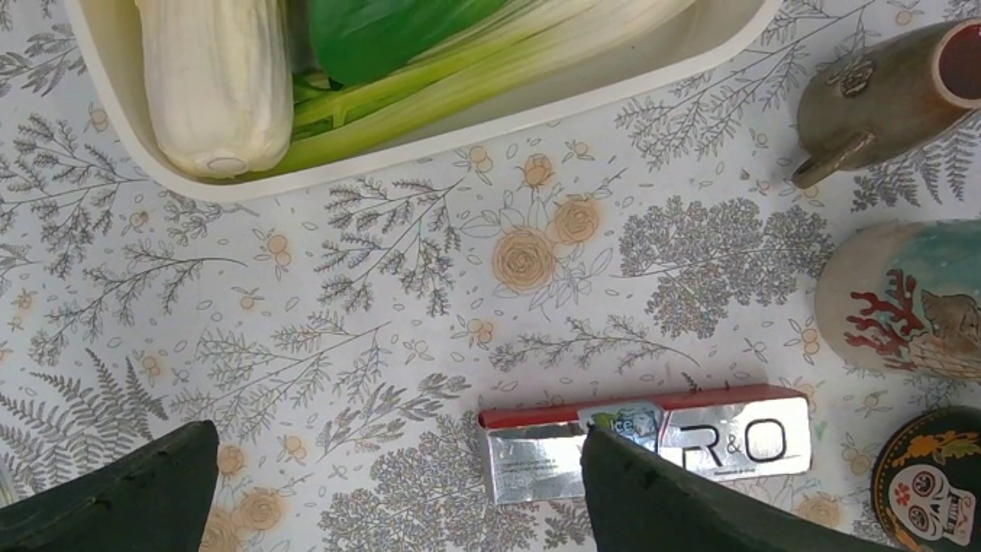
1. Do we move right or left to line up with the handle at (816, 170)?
right
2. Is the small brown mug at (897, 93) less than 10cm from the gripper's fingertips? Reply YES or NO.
NO
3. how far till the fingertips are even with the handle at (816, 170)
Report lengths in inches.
8.8
